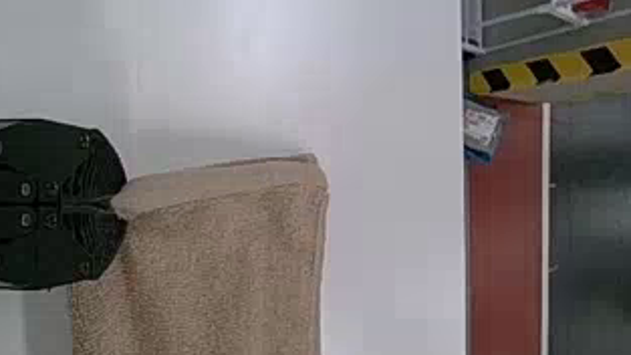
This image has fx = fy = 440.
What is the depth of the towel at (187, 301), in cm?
27.4
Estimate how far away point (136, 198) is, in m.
0.217
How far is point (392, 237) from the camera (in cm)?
34.9
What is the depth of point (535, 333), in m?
2.628
